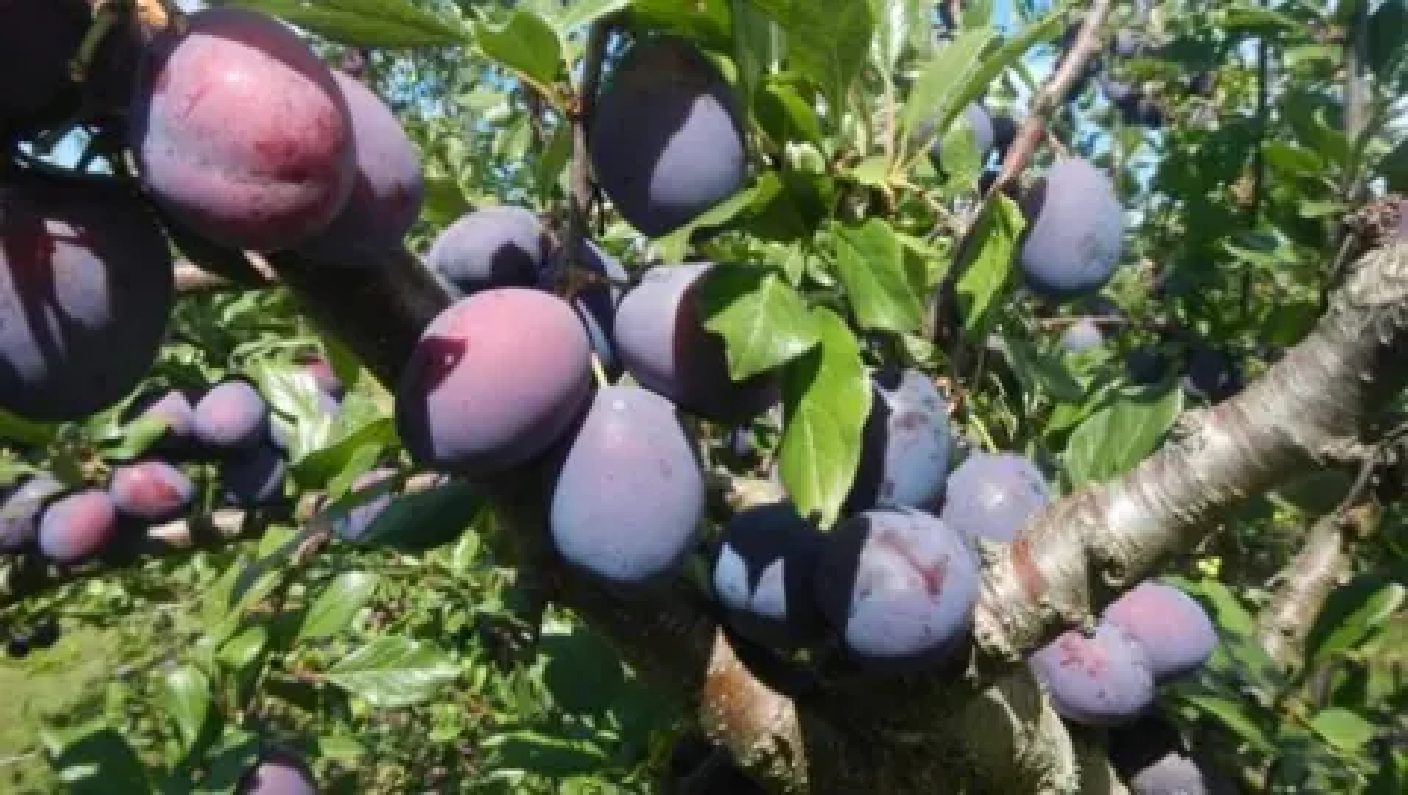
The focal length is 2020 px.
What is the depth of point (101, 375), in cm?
41.9
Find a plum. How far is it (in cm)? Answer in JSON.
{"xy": [628, 493], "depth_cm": 48.6}
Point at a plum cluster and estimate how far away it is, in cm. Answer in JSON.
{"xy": [1126, 655], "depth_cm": 60.1}
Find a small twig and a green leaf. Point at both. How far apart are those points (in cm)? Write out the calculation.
Small twig: at (581, 151), depth ≈ 49.9 cm
Green leaf: at (823, 419), depth ≈ 48.2 cm
Offset across the image ≈ 8.8 cm
Depth offset = 49.9 - 48.2 = 1.7 cm
Straight-line distance = √(offset across the image² + depth offset²) = √(8.8² + 1.7²) = 9.0 cm
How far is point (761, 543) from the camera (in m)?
0.522
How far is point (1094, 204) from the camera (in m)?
0.660
